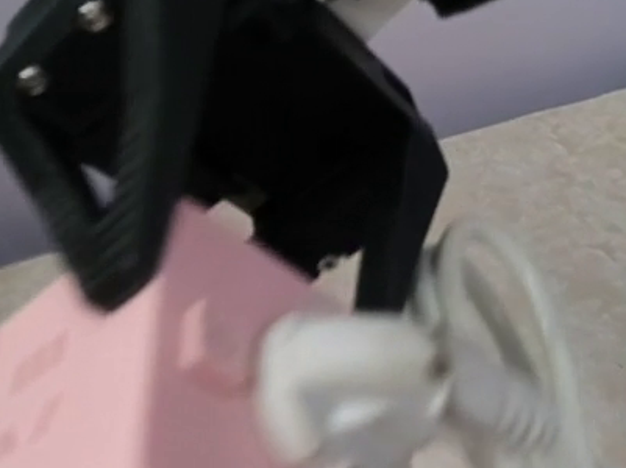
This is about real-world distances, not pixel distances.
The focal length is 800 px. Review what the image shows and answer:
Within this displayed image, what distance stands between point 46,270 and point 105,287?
1.752ft

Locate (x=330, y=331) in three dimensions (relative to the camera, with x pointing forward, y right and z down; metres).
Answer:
(0.128, 0.003, 0.016)

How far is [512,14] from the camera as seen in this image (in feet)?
2.295

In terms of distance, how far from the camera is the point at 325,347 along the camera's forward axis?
0.126 metres

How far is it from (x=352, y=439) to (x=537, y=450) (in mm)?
45

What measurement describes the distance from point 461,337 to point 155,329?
0.183ft

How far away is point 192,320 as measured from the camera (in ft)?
0.403

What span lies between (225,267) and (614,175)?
54.8cm

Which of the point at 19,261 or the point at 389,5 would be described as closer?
the point at 389,5

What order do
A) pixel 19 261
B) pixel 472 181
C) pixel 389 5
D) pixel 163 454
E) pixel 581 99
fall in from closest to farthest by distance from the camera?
pixel 163 454, pixel 389 5, pixel 472 181, pixel 19 261, pixel 581 99

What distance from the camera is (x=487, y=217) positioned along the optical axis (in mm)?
599

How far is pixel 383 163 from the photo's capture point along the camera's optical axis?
204 millimetres

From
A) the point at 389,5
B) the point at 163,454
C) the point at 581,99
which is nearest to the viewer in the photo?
the point at 163,454

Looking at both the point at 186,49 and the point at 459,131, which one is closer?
the point at 186,49

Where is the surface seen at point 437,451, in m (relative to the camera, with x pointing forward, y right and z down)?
(0.436, 0.070, 0.122)

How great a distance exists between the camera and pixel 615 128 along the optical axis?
2.205 ft

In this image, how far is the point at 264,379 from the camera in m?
0.126

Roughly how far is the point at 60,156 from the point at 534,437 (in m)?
0.110

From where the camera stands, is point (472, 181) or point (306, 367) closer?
point (306, 367)

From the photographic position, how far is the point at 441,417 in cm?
13.1

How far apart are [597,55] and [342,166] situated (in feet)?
2.031

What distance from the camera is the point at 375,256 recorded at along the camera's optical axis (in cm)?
18.5

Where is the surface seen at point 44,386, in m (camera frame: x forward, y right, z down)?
(0.134, -0.047, 0.027)
